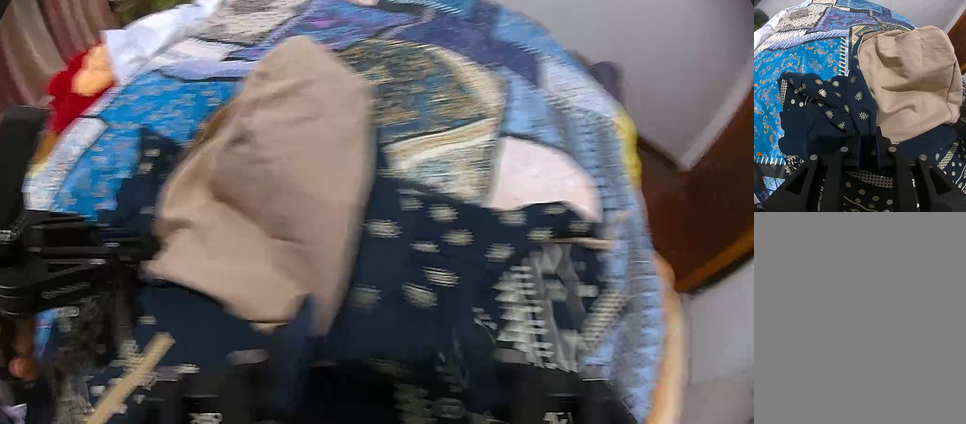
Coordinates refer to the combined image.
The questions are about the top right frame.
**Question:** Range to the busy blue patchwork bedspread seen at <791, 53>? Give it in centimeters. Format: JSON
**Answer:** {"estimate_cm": 17.3}

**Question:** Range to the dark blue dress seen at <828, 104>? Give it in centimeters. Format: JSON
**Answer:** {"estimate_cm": 12.6}

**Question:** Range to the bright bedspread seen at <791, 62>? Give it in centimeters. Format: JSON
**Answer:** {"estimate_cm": 17.3}

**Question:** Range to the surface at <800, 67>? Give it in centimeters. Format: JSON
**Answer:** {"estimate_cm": 17.8}

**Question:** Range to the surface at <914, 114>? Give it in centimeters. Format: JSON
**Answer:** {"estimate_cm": 11.2}

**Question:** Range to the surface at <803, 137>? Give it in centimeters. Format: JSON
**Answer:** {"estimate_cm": 11.6}

